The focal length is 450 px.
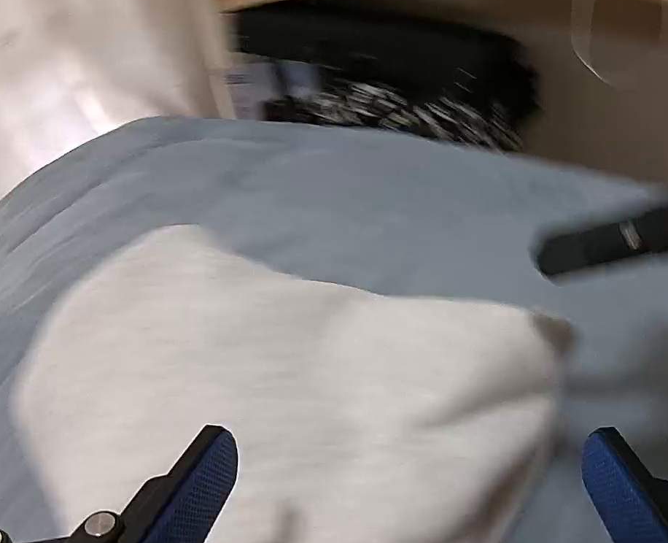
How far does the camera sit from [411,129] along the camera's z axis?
1.00 m

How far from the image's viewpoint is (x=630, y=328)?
31.2cm

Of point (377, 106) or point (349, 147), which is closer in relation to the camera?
point (349, 147)

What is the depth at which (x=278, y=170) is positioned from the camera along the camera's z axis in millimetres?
675

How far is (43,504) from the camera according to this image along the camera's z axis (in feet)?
0.89

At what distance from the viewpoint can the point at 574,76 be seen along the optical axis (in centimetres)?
95.3

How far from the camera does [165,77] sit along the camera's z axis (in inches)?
46.29

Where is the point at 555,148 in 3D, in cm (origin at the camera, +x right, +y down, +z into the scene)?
(59.5, -35.2, 109.3)

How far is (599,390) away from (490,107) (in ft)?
2.89

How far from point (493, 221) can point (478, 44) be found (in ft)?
2.03

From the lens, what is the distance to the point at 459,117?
36.98 inches

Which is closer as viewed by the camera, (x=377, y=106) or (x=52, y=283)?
(x=52, y=283)

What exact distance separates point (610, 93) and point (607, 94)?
0.01 metres

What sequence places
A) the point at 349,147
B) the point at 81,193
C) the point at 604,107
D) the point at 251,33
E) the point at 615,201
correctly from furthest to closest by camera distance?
1. the point at 251,33
2. the point at 604,107
3. the point at 81,193
4. the point at 349,147
5. the point at 615,201

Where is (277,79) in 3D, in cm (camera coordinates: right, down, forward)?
(-18.5, -57.8, 126.2)

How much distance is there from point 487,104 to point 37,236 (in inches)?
39.86

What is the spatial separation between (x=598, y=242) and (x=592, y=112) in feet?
3.62

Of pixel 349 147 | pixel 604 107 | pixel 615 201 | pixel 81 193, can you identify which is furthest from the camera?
pixel 604 107

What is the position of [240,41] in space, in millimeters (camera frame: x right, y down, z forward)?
(-298, -679, 1187)

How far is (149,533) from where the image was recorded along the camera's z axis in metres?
0.07

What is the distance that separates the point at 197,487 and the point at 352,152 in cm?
62.0

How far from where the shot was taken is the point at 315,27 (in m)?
1.03

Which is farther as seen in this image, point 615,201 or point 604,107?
point 604,107
